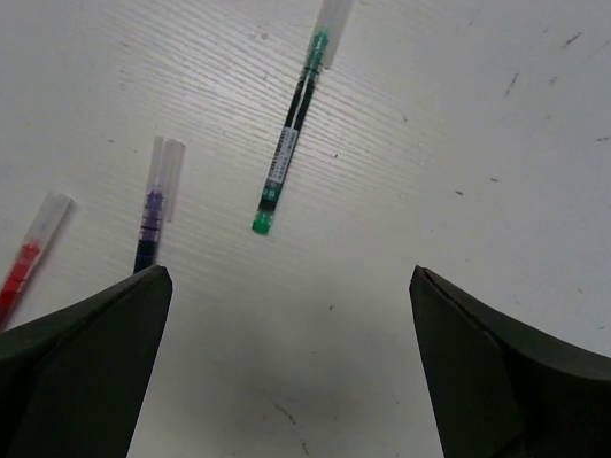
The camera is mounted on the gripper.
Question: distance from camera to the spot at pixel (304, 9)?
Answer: 10 inches

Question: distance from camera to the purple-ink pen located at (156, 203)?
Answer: 10 inches

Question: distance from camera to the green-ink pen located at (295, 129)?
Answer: 10 inches

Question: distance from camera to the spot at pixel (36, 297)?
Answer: 10 inches

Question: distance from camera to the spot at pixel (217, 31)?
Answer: 10 inches

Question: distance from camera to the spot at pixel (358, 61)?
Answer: 10 inches

